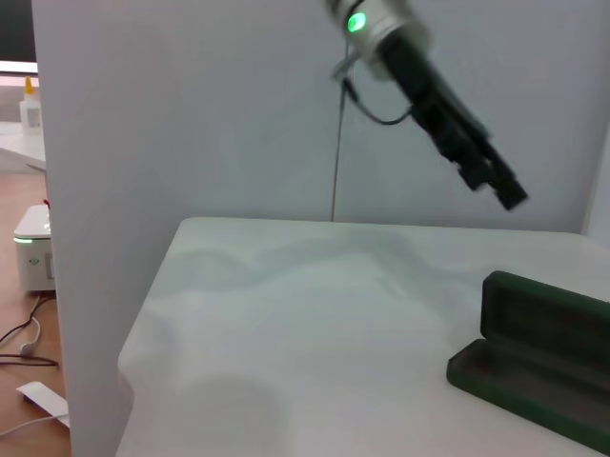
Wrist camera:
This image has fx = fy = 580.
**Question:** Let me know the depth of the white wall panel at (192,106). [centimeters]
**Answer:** The camera is 78.3 cm from the white wall panel at (192,106).

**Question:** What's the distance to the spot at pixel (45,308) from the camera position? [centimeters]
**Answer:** The spot at pixel (45,308) sits about 200.5 cm away.

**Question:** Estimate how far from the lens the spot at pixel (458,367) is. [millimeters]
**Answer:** Roughly 476 mm from the viewpoint.

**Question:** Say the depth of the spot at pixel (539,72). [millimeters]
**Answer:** 825 mm.

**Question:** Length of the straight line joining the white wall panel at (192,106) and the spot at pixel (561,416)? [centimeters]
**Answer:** Roughly 58.2 cm.

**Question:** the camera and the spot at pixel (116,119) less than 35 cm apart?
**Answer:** No.

